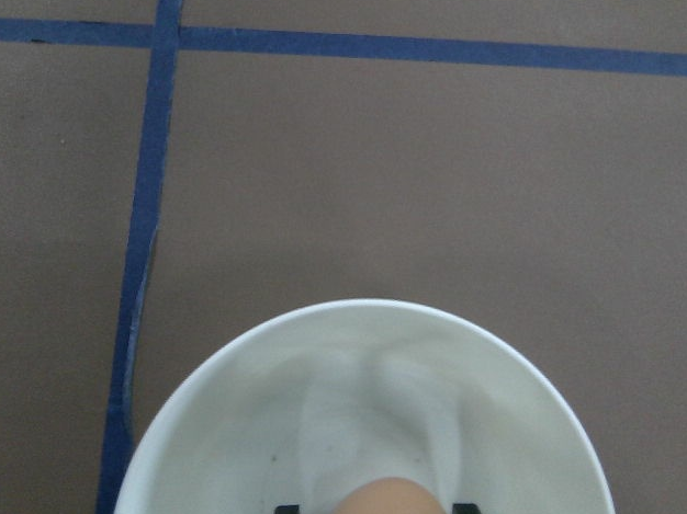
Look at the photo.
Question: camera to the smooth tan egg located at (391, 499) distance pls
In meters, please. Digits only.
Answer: 0.160

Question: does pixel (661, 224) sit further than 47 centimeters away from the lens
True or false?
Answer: False.

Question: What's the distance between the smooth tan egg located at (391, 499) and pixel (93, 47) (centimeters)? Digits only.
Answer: 19.2

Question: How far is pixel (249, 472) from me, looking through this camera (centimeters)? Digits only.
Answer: 16.3

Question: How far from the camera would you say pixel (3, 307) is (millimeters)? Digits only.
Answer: 172

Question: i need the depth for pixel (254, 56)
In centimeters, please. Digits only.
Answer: 19.4

